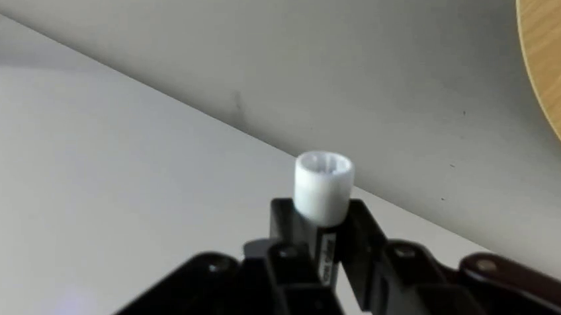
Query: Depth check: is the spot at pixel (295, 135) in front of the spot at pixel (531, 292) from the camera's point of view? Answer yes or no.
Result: No
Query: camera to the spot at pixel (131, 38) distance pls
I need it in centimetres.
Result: 56.3
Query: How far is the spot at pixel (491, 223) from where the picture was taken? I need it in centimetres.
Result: 53.2
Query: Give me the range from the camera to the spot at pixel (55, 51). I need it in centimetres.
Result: 50.9
